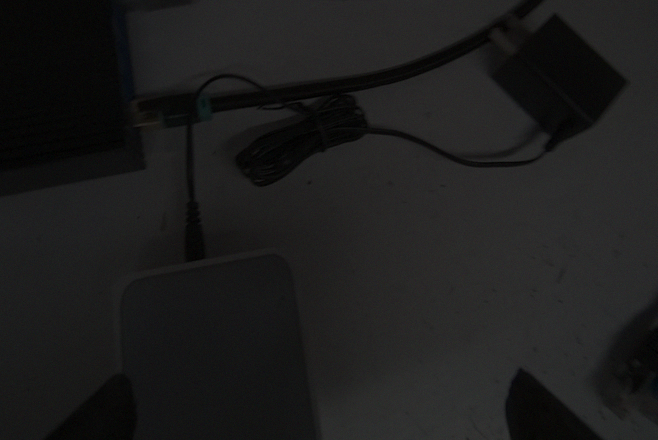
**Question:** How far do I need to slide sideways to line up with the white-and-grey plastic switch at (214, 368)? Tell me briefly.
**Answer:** Approximately 37 mm left.

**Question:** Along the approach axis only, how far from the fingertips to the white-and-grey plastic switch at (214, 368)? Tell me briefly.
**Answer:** Still 37 mm.

